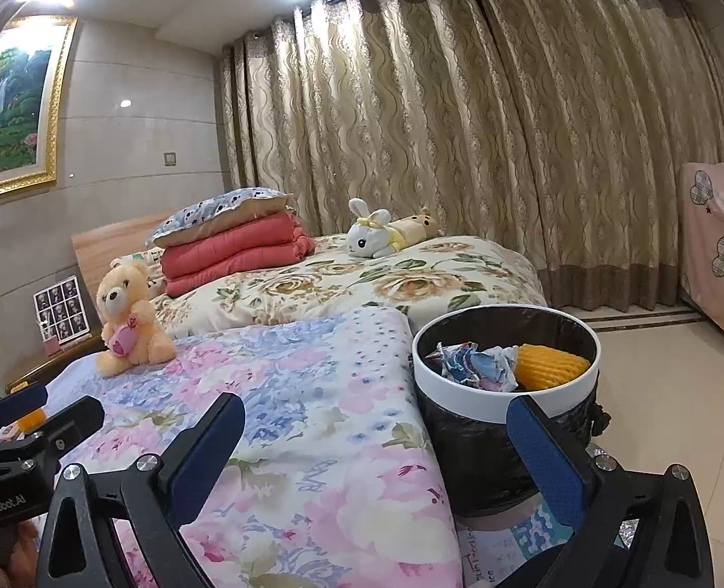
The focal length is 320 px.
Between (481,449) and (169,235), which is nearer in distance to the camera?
(481,449)

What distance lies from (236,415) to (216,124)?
2448mm

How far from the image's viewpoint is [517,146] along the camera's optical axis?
1312 millimetres

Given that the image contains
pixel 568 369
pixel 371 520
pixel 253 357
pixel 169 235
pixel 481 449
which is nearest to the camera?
pixel 371 520

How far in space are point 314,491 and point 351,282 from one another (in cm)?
58.9

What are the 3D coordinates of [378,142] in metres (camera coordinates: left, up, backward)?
(-0.085, 0.829, -1.575)

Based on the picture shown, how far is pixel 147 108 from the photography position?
4.349ft

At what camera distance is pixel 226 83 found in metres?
1.748

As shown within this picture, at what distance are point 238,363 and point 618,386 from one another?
45.87 inches

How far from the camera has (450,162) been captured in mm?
1508

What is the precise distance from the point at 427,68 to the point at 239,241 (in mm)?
1348

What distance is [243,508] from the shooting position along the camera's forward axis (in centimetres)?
18.1

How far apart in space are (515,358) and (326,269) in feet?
2.160

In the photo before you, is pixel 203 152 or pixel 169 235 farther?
pixel 203 152

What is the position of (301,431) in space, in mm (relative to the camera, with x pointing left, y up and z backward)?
(57, -127, -270)

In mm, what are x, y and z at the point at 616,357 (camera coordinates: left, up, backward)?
(-1042, -253, -956)

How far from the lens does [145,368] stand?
0.486 metres

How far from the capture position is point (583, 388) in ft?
0.676

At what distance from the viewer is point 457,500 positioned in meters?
0.256

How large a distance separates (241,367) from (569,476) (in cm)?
44.8

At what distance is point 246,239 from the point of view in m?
1.057

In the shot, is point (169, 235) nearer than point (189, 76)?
Yes

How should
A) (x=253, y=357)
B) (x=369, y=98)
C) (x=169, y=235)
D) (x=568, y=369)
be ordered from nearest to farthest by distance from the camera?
1. (x=568, y=369)
2. (x=253, y=357)
3. (x=169, y=235)
4. (x=369, y=98)
